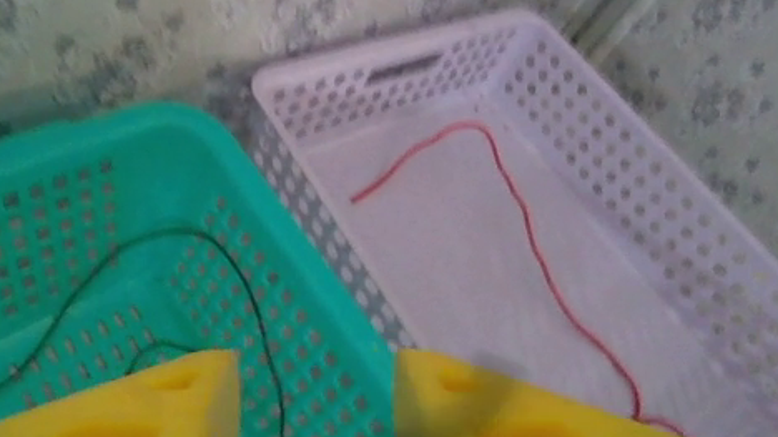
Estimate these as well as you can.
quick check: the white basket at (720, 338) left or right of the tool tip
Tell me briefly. Right for the white basket.
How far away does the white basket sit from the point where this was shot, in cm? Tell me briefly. Maybe 42.7 centimeters.
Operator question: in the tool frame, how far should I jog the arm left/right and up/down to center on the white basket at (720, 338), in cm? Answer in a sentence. Move the gripper 27.0 centimeters to the right and 23.1 centimeters down.
